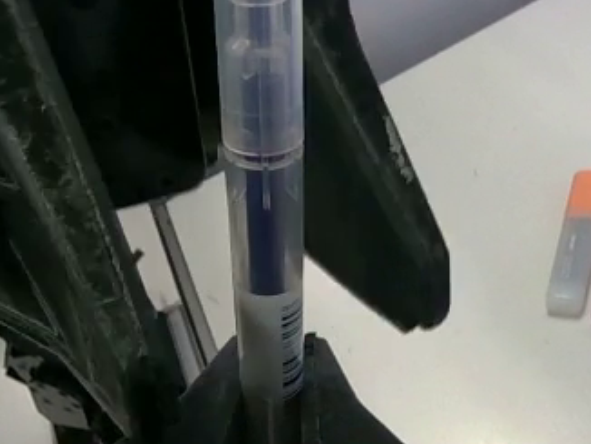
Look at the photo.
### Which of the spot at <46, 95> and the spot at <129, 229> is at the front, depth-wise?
The spot at <46, 95>

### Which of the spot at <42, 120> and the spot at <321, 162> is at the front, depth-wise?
The spot at <42, 120>

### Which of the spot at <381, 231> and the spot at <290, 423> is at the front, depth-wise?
The spot at <290, 423>

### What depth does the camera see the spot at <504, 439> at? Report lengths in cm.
40.8 centimetres

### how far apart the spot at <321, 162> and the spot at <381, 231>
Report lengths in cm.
1.8 centimetres

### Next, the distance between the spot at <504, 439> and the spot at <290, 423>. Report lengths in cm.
33.5 centimetres

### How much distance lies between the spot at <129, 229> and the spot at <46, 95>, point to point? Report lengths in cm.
59.2 centimetres

